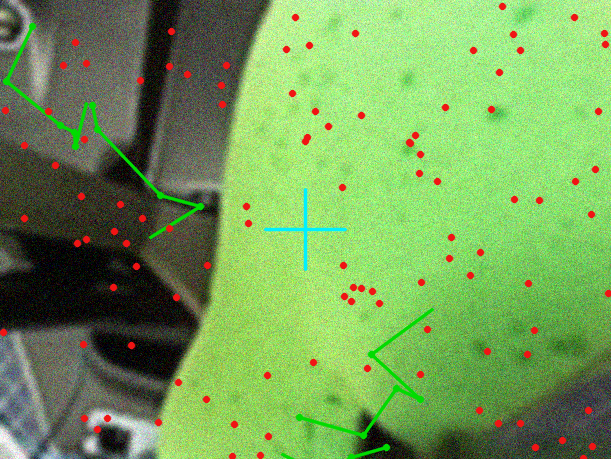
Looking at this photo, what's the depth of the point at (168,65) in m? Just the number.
0.479

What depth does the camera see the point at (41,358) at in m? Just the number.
0.477

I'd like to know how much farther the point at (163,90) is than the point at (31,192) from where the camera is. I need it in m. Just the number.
0.300

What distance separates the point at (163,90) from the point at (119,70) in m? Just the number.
0.047

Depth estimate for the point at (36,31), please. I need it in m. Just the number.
0.487

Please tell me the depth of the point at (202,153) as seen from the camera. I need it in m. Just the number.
0.458

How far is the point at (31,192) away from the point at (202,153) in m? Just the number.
0.289

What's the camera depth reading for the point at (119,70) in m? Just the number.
0.459

